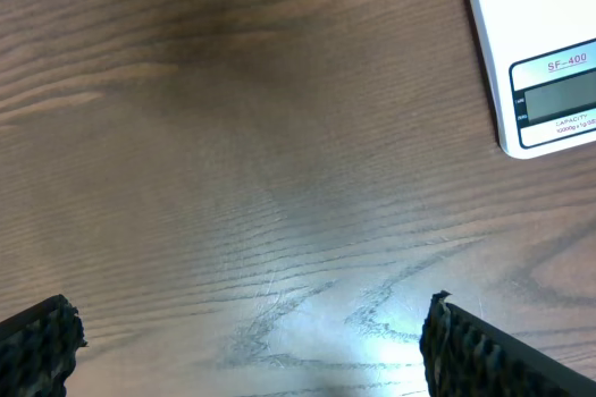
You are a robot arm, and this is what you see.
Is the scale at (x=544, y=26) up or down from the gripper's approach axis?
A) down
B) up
B
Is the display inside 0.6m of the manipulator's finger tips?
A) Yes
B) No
A
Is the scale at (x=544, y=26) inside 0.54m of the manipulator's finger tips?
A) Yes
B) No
A
